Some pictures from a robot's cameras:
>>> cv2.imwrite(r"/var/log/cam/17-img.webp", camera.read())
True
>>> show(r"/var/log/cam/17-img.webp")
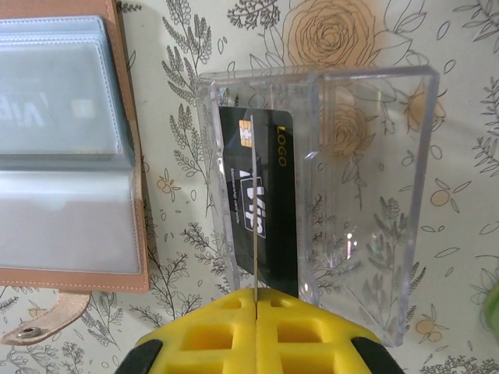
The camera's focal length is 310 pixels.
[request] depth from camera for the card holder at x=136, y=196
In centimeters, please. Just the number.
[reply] 16.6
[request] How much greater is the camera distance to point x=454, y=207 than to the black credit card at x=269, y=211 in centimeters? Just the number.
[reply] 3.1
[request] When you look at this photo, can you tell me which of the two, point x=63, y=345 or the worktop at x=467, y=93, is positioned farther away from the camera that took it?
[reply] point x=63, y=345
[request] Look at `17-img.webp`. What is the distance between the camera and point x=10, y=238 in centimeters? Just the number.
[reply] 17.5
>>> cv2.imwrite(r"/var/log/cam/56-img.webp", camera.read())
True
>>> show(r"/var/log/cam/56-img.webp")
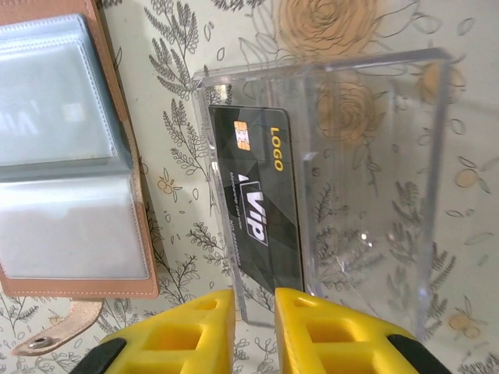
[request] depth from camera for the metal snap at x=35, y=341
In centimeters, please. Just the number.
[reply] 15.5
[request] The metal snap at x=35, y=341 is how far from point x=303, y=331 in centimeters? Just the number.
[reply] 15.9
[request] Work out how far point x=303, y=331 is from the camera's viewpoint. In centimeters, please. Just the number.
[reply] 6.5
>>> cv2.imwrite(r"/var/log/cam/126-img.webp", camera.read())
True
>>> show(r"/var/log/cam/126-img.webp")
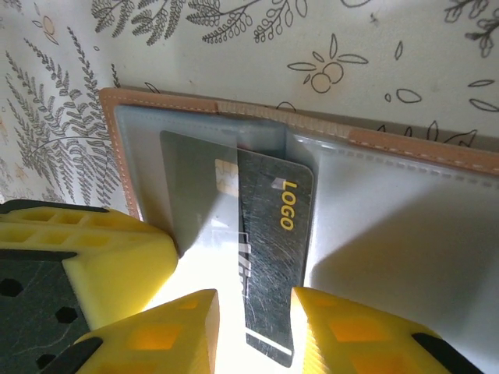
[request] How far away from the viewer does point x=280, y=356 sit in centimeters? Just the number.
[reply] 12.2
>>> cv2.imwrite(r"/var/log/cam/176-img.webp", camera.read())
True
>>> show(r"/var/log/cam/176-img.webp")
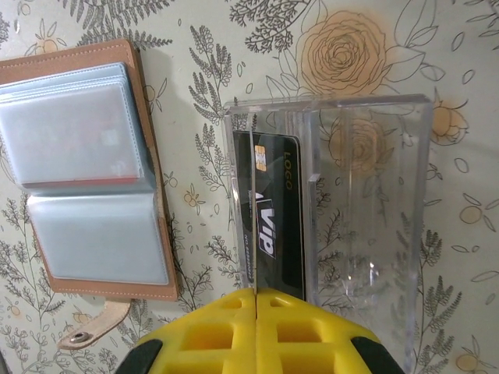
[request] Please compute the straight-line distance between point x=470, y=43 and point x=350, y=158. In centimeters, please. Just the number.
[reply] 6.8
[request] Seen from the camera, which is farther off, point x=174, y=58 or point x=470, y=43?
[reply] point x=174, y=58
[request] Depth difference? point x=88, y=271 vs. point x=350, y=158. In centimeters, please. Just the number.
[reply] 5.4
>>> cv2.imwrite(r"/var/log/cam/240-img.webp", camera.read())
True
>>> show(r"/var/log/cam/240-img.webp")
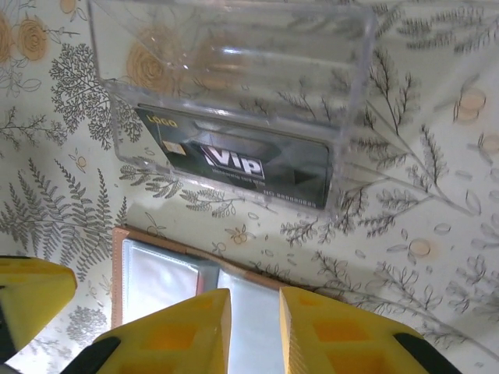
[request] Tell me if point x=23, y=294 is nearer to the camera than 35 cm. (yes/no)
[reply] yes
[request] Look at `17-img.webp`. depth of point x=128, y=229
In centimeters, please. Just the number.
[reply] 16.8
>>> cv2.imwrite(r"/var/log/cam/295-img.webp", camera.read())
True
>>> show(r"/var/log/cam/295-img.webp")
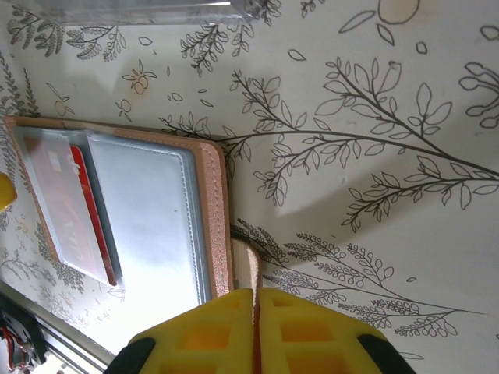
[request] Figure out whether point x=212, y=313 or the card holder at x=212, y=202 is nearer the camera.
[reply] point x=212, y=313
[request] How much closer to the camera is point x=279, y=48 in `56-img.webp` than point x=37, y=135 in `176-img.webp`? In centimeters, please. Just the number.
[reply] 5.2
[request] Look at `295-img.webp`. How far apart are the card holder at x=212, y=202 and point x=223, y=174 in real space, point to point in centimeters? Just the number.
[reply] 1.3
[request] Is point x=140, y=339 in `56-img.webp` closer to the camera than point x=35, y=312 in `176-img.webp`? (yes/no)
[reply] yes
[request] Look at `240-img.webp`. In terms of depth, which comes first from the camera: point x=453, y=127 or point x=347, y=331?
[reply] point x=347, y=331
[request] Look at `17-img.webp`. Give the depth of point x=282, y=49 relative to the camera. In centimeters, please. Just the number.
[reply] 13.9
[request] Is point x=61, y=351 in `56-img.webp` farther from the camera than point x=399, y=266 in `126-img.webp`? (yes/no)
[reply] yes
